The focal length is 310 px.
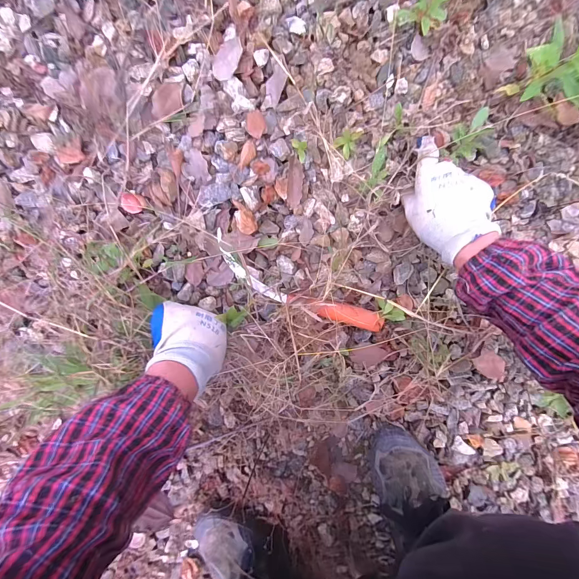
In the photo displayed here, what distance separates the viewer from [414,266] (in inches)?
17.60

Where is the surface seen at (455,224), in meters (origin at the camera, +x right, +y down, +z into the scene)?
(0.178, -0.069, 0.332)

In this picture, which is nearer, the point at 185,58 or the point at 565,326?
the point at 565,326

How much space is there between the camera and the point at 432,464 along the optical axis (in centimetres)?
42.8

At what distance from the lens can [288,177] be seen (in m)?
0.431

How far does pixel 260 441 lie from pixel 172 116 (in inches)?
19.23

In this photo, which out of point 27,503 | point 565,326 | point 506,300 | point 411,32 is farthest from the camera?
point 411,32

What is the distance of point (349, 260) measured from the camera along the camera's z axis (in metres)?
0.437

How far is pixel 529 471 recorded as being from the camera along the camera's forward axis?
46.0 cm

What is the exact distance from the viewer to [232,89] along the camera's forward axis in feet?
1.414

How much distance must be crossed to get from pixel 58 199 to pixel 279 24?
0.400 m

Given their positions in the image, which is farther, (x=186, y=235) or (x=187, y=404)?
(x=186, y=235)

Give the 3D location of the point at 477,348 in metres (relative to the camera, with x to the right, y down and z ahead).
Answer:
(0.269, 0.084, 0.444)

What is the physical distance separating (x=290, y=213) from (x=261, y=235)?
2.07 inches

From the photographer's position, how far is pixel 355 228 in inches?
16.85

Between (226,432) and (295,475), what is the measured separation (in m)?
0.126

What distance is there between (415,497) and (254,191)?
0.470m

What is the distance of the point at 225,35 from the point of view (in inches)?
16.98

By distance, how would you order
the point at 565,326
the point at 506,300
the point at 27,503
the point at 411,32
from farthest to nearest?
the point at 411,32 → the point at 506,300 → the point at 565,326 → the point at 27,503

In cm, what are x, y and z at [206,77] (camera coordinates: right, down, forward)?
(-11.8, -29.8, 44.0)

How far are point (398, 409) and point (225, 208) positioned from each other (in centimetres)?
38.4

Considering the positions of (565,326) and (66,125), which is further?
(66,125)

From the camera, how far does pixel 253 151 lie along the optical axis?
435mm
